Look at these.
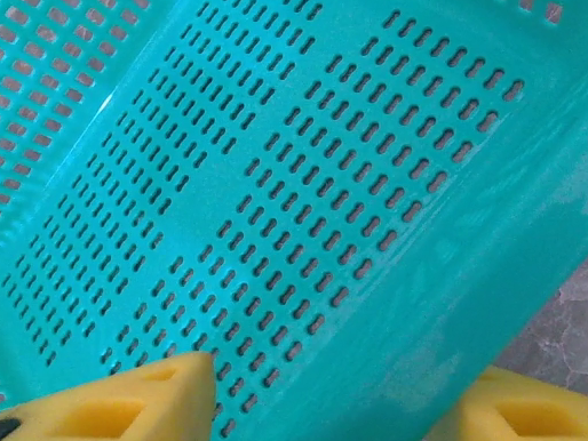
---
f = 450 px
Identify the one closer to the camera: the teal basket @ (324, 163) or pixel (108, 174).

teal basket @ (324, 163)

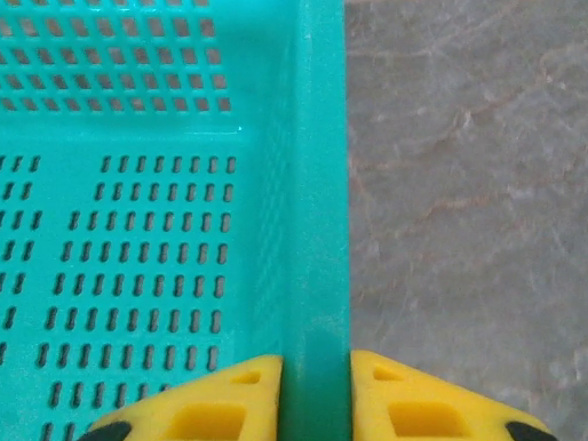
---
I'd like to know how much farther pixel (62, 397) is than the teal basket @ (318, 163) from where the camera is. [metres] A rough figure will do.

0.09

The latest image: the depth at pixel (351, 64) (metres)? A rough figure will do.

0.24

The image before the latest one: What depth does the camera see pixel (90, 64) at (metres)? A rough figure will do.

0.23

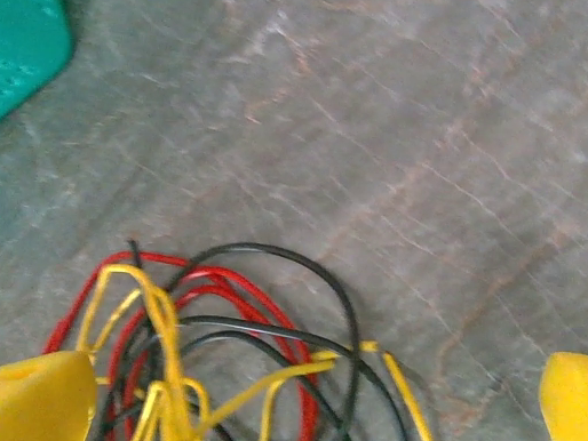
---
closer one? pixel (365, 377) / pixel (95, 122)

pixel (365, 377)

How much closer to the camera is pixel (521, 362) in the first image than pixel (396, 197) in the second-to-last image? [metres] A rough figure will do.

0.06

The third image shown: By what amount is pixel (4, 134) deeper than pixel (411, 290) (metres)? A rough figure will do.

0.11

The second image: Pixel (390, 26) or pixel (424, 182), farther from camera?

pixel (390, 26)

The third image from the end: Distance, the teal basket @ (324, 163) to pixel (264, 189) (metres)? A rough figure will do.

0.03

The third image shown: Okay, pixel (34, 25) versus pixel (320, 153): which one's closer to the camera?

pixel (320, 153)

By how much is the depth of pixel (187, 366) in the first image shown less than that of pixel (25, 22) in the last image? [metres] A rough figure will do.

0.12

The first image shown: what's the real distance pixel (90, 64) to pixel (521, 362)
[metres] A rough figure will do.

0.24

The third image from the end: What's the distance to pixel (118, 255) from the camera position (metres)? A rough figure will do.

0.23

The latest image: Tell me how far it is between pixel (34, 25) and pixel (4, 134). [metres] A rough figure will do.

0.08

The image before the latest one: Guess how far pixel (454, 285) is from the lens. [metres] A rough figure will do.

0.20

